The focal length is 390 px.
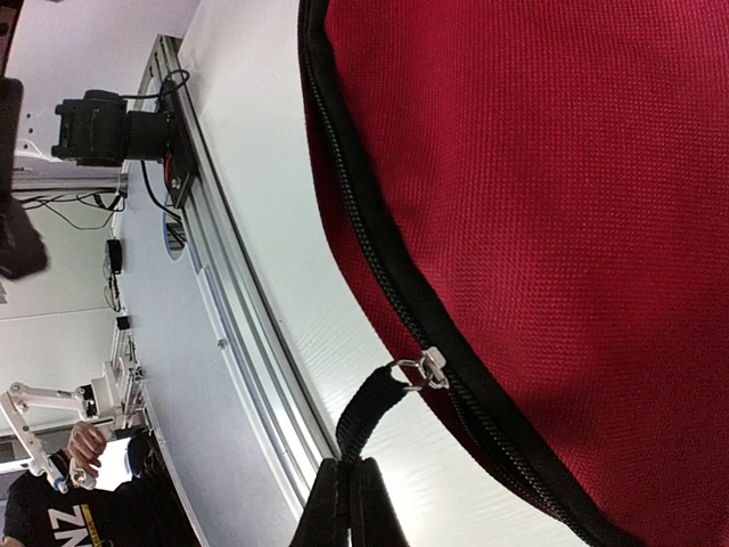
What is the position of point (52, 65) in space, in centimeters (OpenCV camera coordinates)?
(-45.9, -31.6, 41.1)

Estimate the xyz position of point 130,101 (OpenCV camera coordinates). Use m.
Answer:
(-0.385, -0.294, 0.550)

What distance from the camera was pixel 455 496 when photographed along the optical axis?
0.687ft

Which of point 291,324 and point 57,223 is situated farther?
point 57,223

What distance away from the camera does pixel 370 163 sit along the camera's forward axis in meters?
0.10

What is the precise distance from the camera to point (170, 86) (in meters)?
0.46

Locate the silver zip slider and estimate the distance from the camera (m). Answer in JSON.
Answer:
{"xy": [429, 367], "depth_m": 0.092}

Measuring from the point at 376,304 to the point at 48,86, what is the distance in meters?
0.67

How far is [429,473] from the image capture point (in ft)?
0.73

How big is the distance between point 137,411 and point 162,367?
400mm

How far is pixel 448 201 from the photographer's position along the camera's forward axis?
0.09 metres

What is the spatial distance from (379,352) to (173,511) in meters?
0.97

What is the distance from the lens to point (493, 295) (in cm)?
8.2

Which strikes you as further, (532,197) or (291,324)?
(291,324)

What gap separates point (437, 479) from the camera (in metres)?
0.22

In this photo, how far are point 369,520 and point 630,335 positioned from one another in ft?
0.21

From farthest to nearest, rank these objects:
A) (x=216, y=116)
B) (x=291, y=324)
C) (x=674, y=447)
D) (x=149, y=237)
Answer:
(x=149, y=237), (x=216, y=116), (x=291, y=324), (x=674, y=447)

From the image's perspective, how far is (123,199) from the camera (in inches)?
27.10
